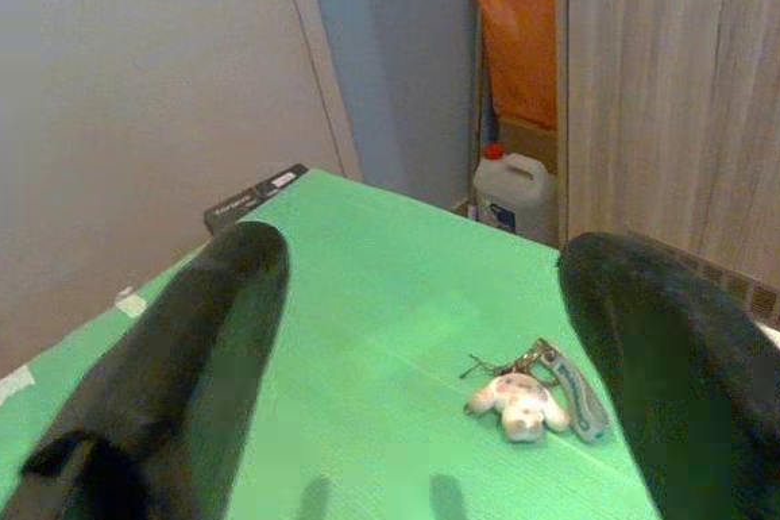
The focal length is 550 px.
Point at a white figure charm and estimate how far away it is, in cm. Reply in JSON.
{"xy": [518, 397], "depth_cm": 31.9}
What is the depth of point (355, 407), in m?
0.357
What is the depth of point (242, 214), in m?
0.612
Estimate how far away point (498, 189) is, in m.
1.119
